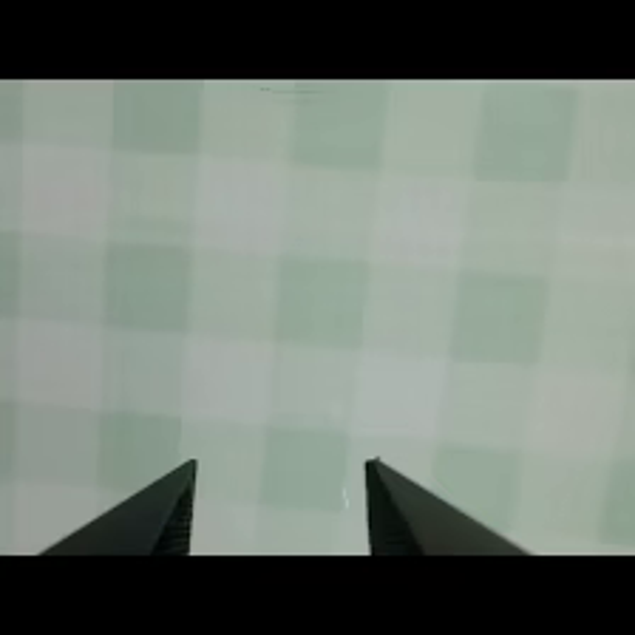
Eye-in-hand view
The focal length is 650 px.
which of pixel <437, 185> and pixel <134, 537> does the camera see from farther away pixel <437, 185>
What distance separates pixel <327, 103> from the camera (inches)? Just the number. 11.0
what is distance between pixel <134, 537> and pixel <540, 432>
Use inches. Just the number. 8.6
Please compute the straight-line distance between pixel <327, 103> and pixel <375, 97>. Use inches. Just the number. 0.8
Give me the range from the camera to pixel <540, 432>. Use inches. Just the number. 11.7
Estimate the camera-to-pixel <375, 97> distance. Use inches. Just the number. 11.0
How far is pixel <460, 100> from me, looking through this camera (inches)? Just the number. 10.9
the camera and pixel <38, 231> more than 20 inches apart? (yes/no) no
